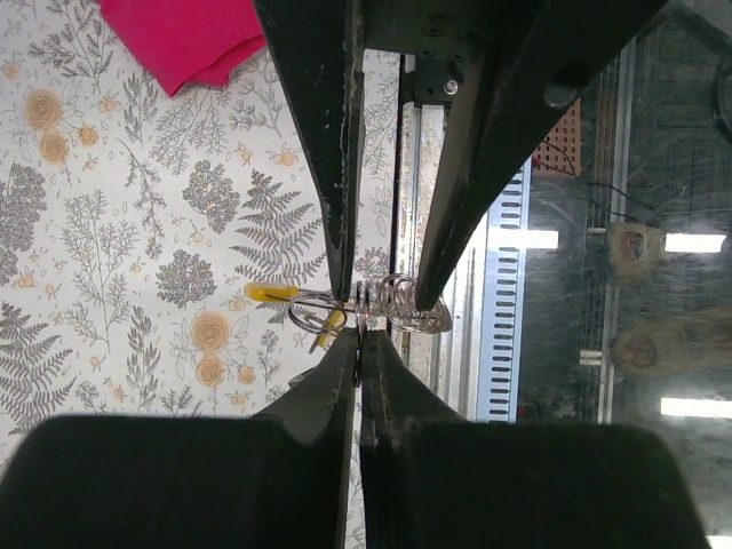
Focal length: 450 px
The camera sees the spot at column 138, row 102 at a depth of 17.8 in.
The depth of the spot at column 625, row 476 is 1.2 in.
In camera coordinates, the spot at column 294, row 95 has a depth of 3.6 in.
